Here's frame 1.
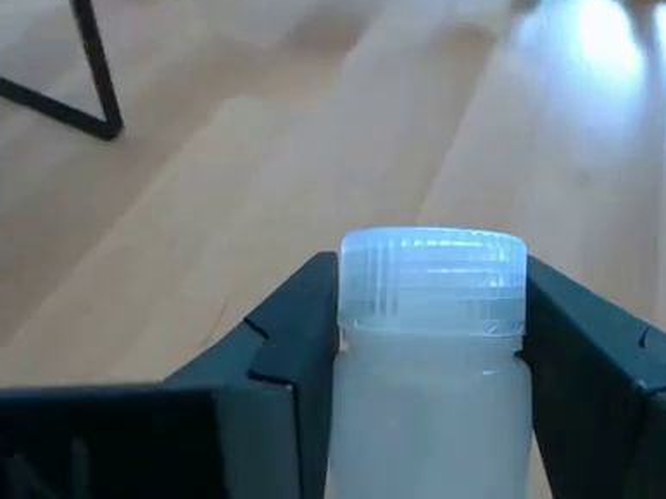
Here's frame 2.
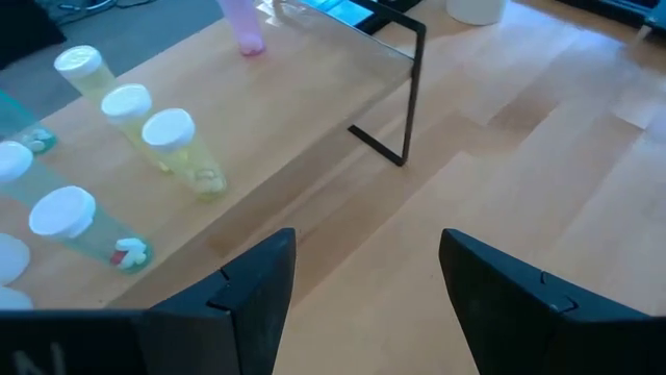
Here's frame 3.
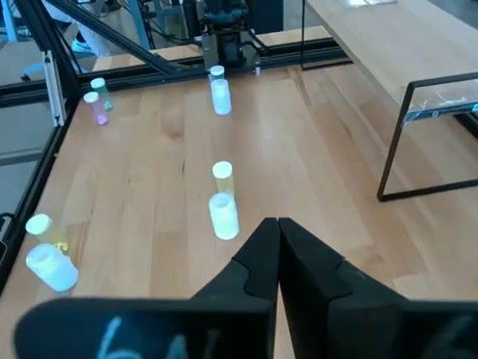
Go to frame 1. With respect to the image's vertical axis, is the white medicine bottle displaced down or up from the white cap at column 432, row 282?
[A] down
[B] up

A

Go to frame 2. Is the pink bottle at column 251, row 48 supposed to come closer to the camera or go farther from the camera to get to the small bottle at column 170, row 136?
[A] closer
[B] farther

A

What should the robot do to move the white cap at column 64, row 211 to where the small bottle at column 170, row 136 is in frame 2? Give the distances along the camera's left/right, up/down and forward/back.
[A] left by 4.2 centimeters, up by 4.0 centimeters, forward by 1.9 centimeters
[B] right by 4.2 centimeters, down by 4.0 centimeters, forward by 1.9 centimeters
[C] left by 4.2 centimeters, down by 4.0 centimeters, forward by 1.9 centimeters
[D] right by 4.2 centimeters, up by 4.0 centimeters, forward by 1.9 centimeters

D

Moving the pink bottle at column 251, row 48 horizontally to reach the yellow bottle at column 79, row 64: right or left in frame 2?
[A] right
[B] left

B

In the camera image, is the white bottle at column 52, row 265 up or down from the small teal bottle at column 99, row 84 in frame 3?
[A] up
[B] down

B

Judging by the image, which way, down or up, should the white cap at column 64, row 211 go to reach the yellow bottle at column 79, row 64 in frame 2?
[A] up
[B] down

A

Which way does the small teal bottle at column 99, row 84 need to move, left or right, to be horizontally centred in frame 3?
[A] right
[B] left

A

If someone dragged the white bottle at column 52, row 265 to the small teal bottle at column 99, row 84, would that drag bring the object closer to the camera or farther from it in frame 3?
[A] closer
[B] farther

B

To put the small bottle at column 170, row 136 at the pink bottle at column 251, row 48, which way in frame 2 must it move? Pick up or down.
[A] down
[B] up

B

